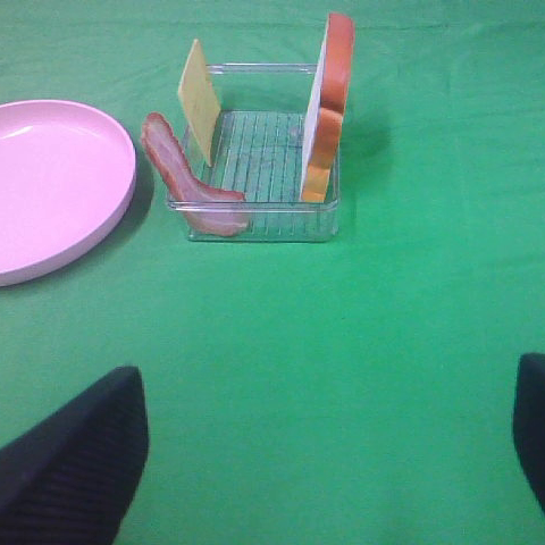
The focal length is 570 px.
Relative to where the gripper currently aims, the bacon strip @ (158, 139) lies 115 millimetres left and 0 millimetres up.
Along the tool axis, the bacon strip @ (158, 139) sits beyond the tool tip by 324 millimetres.
